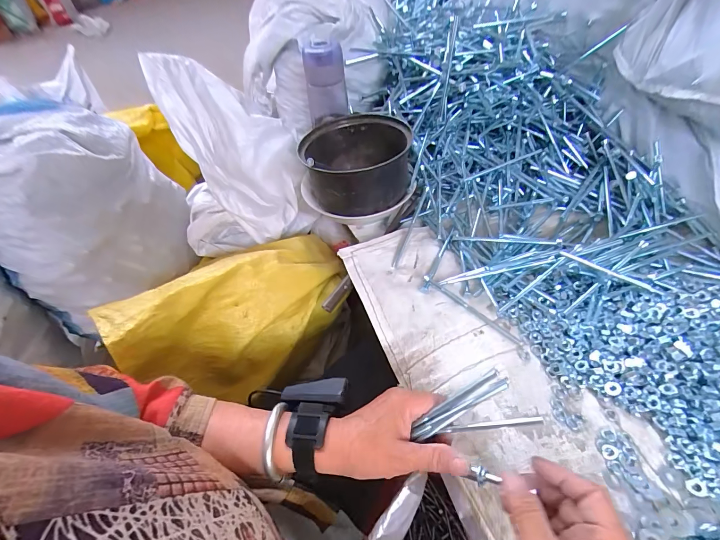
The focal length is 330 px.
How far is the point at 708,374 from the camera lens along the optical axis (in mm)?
340

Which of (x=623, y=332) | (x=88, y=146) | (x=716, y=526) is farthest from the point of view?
(x=88, y=146)

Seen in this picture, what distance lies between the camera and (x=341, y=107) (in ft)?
1.948

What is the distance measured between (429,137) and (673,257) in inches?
15.45

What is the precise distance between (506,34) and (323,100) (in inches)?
11.77

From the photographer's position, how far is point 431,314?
43.7 centimetres

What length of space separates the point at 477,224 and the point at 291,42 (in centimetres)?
42.6

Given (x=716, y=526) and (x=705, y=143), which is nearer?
(x=716, y=526)

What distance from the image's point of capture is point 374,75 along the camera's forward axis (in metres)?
0.606

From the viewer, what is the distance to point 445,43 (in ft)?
1.733

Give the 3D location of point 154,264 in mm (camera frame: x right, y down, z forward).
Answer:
(-313, -8, 509)

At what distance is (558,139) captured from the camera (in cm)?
56.8

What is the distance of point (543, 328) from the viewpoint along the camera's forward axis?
0.423 metres

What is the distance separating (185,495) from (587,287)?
1.587 feet

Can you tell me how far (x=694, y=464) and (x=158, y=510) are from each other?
45.5cm

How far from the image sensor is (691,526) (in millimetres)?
289

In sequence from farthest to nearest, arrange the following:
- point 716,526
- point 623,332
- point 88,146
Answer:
point 88,146 → point 623,332 → point 716,526

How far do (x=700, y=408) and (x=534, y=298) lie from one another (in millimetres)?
184

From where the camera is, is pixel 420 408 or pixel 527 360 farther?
pixel 527 360

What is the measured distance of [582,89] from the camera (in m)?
0.523

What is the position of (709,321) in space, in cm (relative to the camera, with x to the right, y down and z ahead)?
(38.2, 5.6, 36.5)

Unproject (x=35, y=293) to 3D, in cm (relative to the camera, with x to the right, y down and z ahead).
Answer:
(-44.7, 3.3, 46.0)

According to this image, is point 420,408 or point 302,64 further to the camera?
point 302,64
